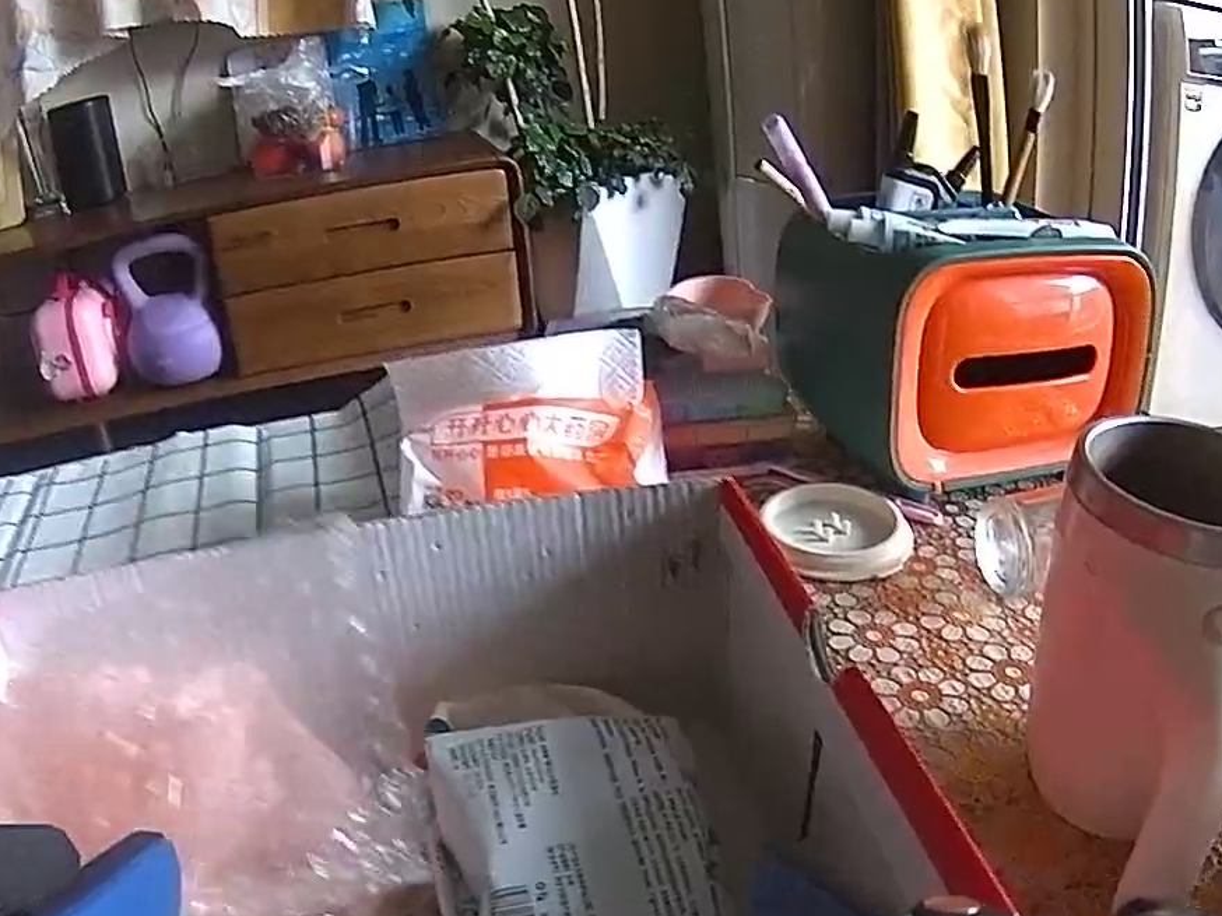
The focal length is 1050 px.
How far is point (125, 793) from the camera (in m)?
0.28
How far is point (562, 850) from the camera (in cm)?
27.8
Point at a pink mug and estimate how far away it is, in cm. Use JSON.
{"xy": [1163, 634], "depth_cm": 25.5}
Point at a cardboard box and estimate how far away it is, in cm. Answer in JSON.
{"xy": [353, 606], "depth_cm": 36.9}
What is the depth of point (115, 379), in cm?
177.9
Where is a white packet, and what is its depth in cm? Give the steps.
Location: (583, 857)
Edges: (437, 890), (716, 831)
Apparent span = √((716 - 437)² + (890 - 831)²) = 285 px
Physical span ≈ 8.1 cm
Distance from the camera = focal length × physical span / apparent span = 1050 × 8.1 / 285 = 29.8 cm
